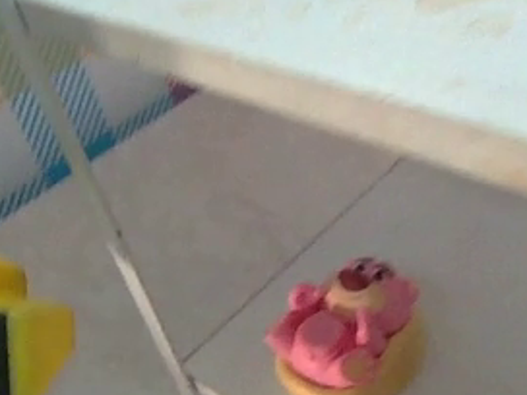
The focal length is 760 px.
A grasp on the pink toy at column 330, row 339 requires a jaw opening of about 4 cm.
